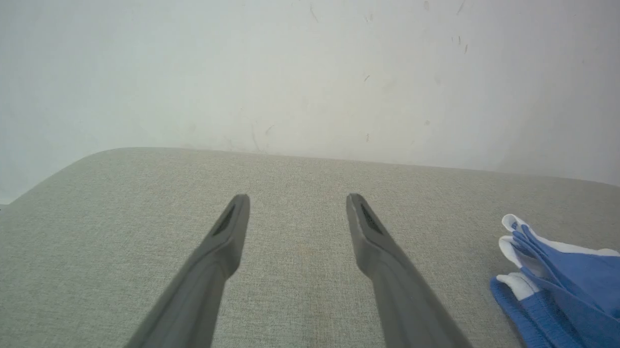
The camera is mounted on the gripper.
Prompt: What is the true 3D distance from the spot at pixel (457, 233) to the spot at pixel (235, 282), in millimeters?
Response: Roughly 236 mm

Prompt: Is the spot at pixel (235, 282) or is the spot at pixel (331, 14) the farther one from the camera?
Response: The spot at pixel (331, 14)

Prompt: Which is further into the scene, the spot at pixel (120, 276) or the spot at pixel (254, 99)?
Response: The spot at pixel (254, 99)

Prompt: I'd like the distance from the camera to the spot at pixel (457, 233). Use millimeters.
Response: Roughly 274 mm

